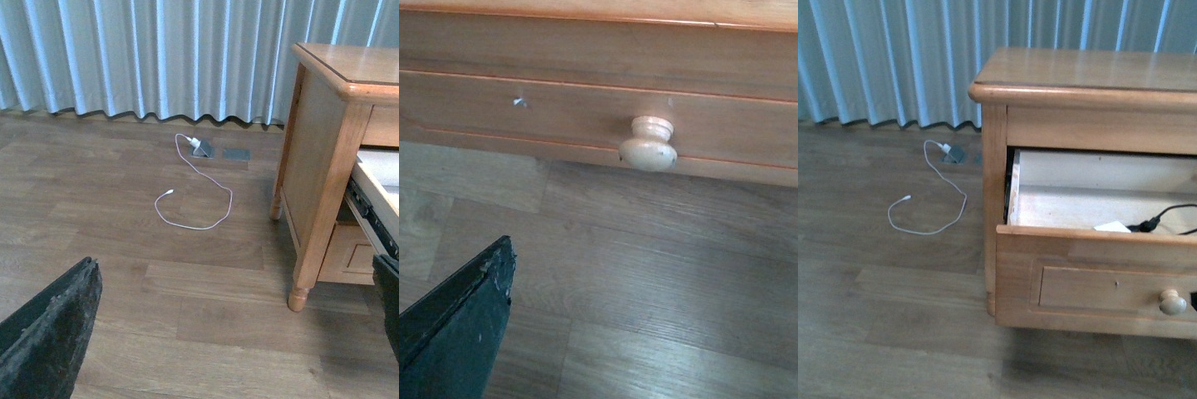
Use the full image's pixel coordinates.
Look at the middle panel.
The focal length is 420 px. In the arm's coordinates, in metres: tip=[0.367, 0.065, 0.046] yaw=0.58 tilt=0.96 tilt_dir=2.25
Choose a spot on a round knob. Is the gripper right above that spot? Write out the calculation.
Round knob: pixel (649, 143)
Spot straight below the gripper: (699, 323)
Error right in the image ≈ -0.014 m
Error up in the image ≈ 0.053 m
Image right, in the arm's axes = (cos(yaw), sin(yaw)) = (cos(0.58), sin(0.58)) = (0.836, 0.548)
Image up, in the arm's axes = (-sin(yaw), cos(yaw)) = (-0.548, 0.836)
Move = error right * image right + error up * image up = -0.014 * (0.836, 0.548) + 0.053 * (-0.548, 0.836) = (-0.041, 0.037) m
New position = tip + move = (0.367, 0.065) + (-0.041, 0.037) = (0.326, 0.102) m
Distance to move = sqrt((-0.041)^2 + 0.037^2) = 0.055 m
Lined up (within 0.02 m)? 0.055 >= 0.02, so no
